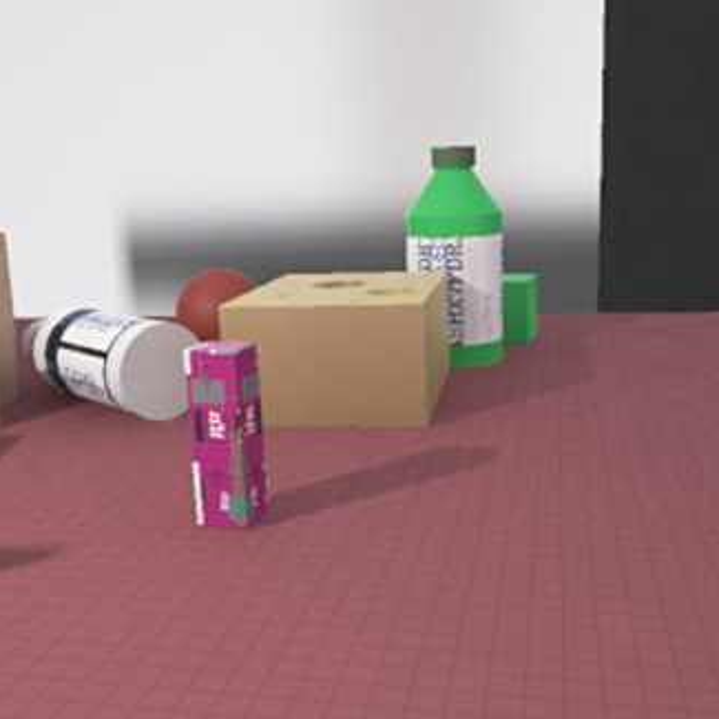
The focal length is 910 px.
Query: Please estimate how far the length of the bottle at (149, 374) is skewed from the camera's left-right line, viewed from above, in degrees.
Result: About 47 degrees
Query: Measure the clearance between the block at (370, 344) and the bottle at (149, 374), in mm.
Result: About 21 mm
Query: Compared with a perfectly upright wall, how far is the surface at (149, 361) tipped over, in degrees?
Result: About 0 degrees
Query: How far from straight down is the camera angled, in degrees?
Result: About 78 degrees
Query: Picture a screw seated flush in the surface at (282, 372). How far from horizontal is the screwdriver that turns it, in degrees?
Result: About 0 degrees
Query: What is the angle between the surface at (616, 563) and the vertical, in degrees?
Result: About 90 degrees
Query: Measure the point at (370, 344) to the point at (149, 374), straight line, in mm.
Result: About 126 mm
